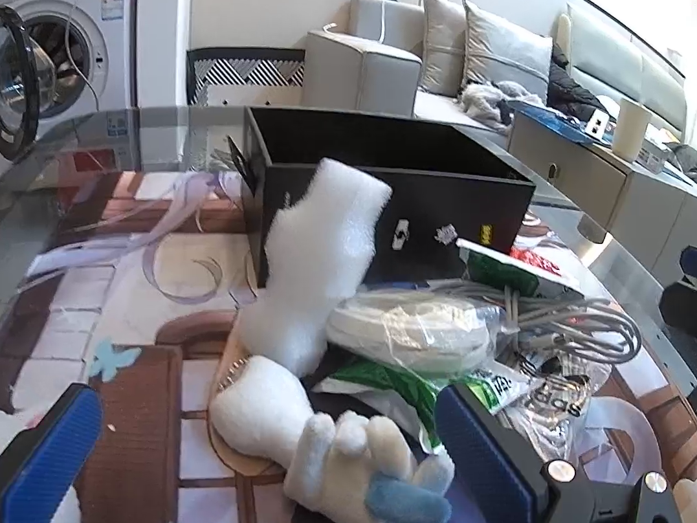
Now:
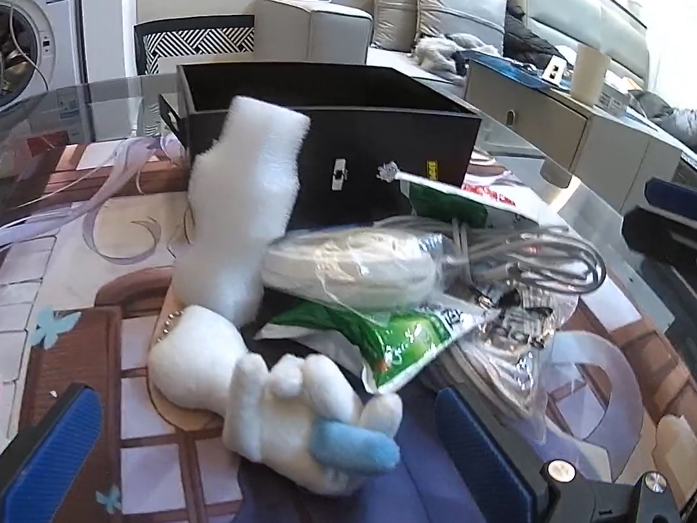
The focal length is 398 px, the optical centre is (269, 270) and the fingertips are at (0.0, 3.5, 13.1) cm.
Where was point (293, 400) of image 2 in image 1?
[356, 458]
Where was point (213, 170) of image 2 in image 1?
[294, 227]
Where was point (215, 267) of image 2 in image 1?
[285, 321]
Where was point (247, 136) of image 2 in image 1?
[331, 200]
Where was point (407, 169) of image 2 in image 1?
[465, 234]
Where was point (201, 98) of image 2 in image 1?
[274, 149]
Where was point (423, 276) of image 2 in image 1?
[478, 345]
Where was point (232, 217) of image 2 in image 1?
[307, 276]
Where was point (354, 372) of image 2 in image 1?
[409, 432]
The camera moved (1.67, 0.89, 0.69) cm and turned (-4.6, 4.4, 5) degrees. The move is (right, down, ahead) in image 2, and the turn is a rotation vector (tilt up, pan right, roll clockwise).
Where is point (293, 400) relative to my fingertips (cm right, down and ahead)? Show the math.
In image 1: (356, 458)
Lens distortion: too large to triangulate
Depth ≈ 11.3 cm
Right of the camera = (x − centre x) × depth ÷ focal length = (293 − 269) × 11.3 ÷ 398 = 0.7 cm
Down from the camera = (y − centre y) × depth ÷ focal length = (400 − 270) × 11.3 ÷ 398 = 3.7 cm
From the fingertips = (right, down, depth) − fingertips = (0.7, 3.7, 11.3) − (0.0, 3.5, 13.1) = (0.7, 0.2, -1.8) cm
If I closed now, would that point be between the fingertips? yes
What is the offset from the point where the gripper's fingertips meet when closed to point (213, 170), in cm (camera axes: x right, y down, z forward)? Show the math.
In image 1: (294, 227)
Lens distortion: small
Without the rotation = (294, 227) rotated by (4.6, -4.4, -5) degrees = (258, 194)
Parallax in x = 258 − 213 = 45 px
Pixels from centre = 258 − 269 = -11 px
Depth = (focal length × move right − pixels from centre × move ahead) ÷ parallax = (398 × 1.67 − (-11) × 0.69) ÷ 45 = (664.66 − (-7.59)) ÷ 45 = 672.25 ÷ 45 = 14.9 cm
Right of the camera ≈ -2.2 cm
Down from the camera ≈ -3.9 cm
From the fingertips = (right, down, depth) − fingertips = (-2.2, -3.9, 14.9) − (0.0, 3.5, 13.1) = (-2.2, -7.4, 1.8) cm
If I closed now, would that point be between the fingertips? no
